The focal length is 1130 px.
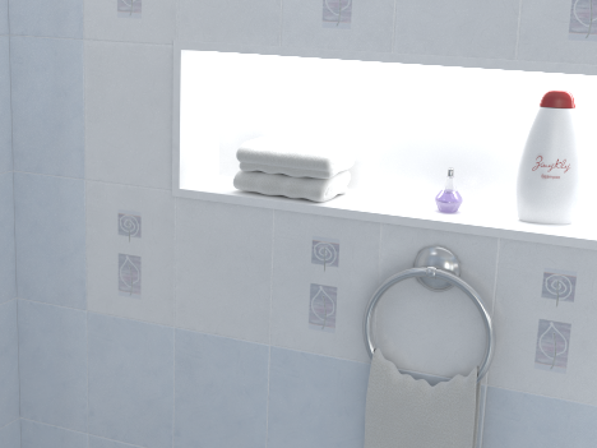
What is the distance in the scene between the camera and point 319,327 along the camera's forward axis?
2546 millimetres

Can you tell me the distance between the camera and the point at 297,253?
2532mm

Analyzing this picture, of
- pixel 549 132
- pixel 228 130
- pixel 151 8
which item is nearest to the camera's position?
pixel 549 132

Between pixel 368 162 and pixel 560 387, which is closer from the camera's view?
pixel 560 387

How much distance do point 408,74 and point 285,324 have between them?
625 mm

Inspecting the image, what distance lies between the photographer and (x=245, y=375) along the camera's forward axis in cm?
265

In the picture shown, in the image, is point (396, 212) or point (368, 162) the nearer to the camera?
point (396, 212)

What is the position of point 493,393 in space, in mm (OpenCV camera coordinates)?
(411, 360, 2412)

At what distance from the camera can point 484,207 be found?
2.53m

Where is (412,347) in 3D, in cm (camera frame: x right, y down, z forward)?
(25, 27, 247)

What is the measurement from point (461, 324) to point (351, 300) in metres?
0.25

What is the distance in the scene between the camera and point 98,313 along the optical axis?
2.79m

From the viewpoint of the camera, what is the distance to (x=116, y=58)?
2625mm

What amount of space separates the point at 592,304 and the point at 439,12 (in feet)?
2.16

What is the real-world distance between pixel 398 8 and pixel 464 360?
748 millimetres

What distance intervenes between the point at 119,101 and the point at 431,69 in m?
0.72

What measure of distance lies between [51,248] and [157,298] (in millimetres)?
319

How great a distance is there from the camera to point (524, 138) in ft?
8.14

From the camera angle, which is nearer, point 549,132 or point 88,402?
point 549,132

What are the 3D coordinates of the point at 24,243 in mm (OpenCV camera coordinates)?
(-695, 48, 2836)

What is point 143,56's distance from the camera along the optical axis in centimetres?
259

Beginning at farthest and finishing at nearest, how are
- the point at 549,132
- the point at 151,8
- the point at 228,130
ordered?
1. the point at 228,130
2. the point at 151,8
3. the point at 549,132

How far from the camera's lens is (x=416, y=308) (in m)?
2.45
